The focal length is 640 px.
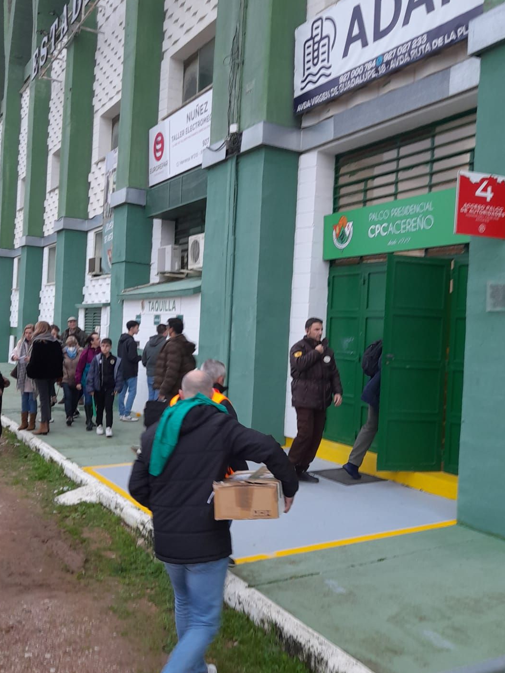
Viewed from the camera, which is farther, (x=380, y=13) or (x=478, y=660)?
(x=380, y=13)

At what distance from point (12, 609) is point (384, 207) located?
634 cm

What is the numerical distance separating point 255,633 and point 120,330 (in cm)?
1095

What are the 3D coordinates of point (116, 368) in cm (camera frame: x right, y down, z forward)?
(-244, 58, 1148)

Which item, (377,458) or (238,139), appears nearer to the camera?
(377,458)

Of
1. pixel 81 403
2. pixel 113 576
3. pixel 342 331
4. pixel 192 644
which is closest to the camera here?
pixel 192 644

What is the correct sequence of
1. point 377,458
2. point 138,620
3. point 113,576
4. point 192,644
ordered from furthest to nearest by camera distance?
1. point 377,458
2. point 113,576
3. point 138,620
4. point 192,644

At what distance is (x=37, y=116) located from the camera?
22.6 m

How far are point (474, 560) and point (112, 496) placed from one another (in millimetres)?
3807

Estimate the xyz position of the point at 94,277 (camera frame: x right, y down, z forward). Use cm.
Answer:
(-453, -169, 1831)

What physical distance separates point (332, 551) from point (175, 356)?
3.93 m

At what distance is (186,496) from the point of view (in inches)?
128

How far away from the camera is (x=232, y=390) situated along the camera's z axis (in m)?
9.99

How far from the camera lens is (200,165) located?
12.5 metres

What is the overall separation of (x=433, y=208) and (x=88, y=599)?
18.6 feet

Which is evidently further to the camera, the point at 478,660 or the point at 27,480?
the point at 27,480

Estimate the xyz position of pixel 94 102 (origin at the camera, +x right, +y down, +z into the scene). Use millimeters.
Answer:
(-4533, -6711, 18450)

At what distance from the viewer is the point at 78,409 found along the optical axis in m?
13.4

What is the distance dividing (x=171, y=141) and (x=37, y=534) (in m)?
9.72

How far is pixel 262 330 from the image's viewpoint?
31.1 ft

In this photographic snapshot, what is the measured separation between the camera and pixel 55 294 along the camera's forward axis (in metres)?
19.6

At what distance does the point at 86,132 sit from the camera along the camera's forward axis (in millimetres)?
18437

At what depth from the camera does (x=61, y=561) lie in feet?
18.2
